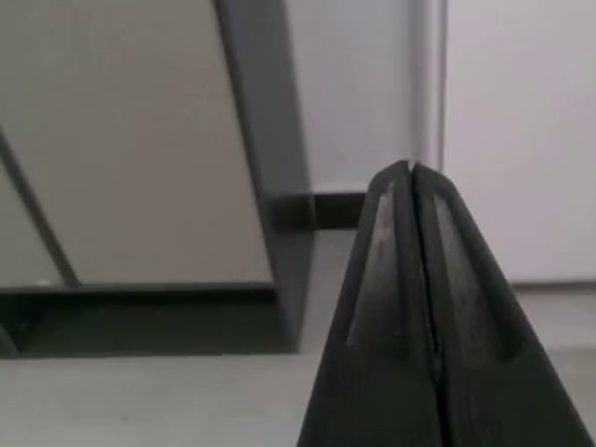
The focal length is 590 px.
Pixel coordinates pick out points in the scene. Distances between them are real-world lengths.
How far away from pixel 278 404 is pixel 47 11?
1.582 feet

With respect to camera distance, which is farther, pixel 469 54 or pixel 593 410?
pixel 593 410

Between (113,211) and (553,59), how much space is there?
446mm

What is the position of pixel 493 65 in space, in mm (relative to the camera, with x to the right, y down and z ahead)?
(161, -131, 465)

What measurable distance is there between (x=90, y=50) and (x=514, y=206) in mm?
410

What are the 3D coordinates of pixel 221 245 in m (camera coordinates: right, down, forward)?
(-0.080, 0.023, 0.639)

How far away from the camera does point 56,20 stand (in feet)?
1.603

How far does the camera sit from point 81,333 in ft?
2.677

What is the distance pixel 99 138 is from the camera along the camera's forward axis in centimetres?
56.2

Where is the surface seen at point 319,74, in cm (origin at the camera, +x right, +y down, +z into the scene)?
(3.1, -20.1, 78.2)

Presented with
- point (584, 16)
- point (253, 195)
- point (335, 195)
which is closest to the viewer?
point (584, 16)

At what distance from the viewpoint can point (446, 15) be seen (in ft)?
1.461

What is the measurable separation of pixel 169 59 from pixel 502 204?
335 mm

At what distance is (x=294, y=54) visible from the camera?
76.8cm

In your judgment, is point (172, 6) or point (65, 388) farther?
point (65, 388)

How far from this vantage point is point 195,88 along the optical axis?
51.6 centimetres

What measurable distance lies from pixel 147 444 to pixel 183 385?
0.262ft

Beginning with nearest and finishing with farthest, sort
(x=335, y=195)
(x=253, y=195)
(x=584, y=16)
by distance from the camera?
(x=584, y=16), (x=253, y=195), (x=335, y=195)

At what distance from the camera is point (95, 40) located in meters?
0.496

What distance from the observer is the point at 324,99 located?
2.645 ft

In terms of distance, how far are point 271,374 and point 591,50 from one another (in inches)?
20.48

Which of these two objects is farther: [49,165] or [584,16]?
[49,165]

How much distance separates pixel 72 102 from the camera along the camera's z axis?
0.539 metres
